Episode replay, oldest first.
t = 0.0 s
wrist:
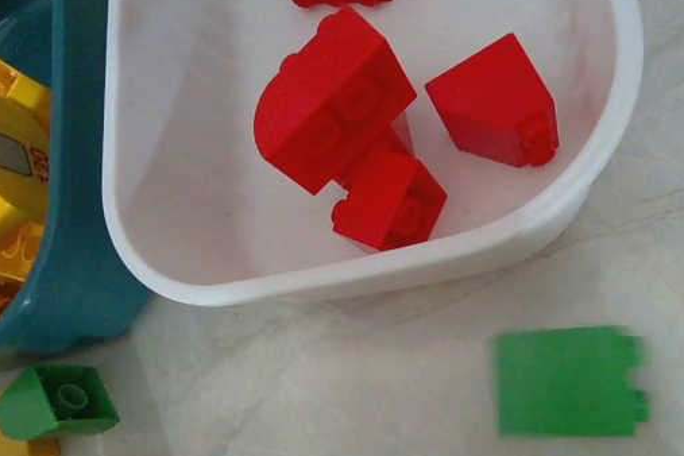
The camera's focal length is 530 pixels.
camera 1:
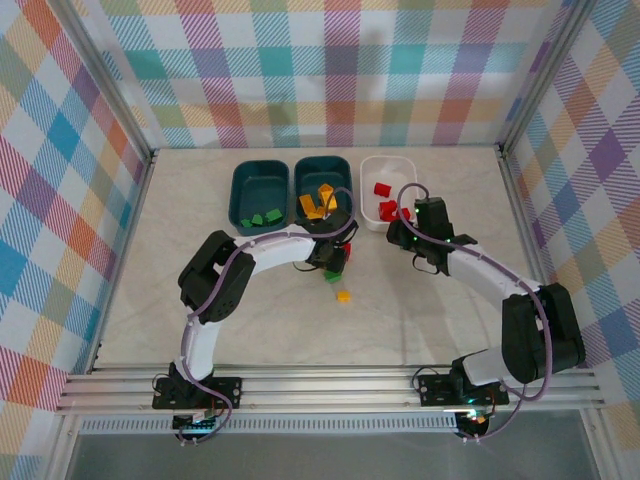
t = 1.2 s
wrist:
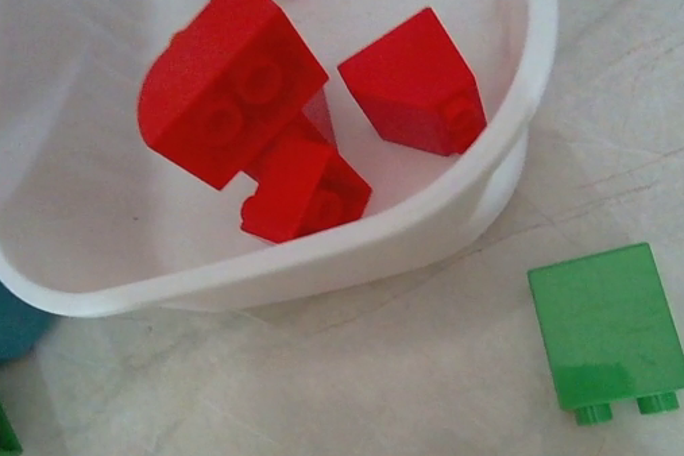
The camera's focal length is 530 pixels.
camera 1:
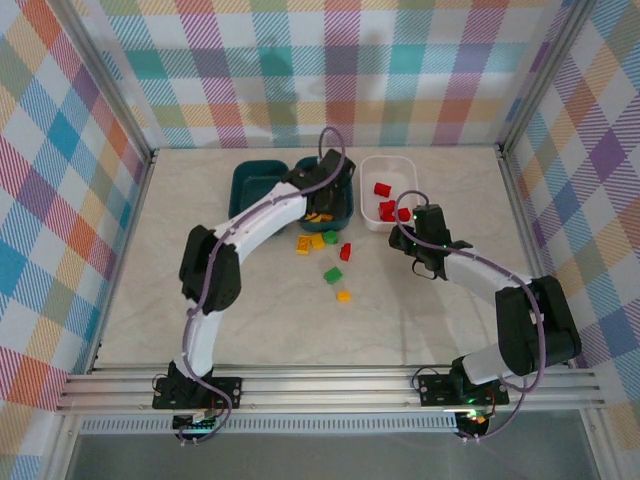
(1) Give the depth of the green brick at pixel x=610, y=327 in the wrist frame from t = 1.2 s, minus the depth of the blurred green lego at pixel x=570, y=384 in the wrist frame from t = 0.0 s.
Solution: -2.4 centimetres
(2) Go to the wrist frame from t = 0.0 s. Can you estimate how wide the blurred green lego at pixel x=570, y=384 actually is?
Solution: roughly 4.2 centimetres
